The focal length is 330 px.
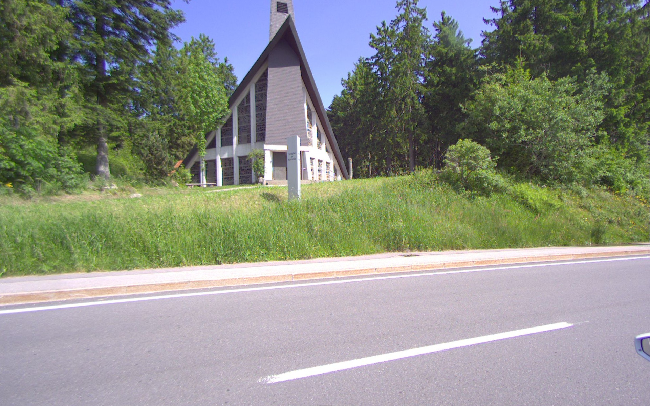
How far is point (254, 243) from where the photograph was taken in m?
9.38

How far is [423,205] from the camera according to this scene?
1329cm

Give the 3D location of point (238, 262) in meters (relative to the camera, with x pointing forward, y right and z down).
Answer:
(8.63, -2.30, 1.42)

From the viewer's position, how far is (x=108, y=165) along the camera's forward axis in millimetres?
21064

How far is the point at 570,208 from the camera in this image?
16.5 meters

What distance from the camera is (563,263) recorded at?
891 centimetres

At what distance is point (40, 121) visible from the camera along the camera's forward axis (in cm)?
1381

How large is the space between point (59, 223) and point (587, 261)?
1372cm

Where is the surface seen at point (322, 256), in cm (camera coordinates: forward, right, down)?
(965, -13, 142)

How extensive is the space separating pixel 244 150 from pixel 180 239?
2245cm

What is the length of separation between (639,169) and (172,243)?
89.0 ft

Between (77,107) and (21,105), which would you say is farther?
(77,107)

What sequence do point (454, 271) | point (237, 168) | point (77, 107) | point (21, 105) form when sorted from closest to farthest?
1. point (454, 271)
2. point (21, 105)
3. point (77, 107)
4. point (237, 168)

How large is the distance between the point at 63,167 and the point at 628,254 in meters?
21.7

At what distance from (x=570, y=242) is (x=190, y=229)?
1434cm

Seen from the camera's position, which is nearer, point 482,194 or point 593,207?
point 482,194

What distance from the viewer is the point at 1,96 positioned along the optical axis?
39.7ft

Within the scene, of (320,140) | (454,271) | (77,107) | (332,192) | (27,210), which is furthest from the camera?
(320,140)

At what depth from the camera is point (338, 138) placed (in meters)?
55.7

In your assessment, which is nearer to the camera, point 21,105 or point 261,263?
point 261,263

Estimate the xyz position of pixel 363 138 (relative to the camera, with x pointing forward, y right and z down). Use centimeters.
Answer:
(4765, 513, -920)

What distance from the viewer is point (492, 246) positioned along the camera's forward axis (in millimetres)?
12003

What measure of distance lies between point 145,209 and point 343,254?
6442 millimetres
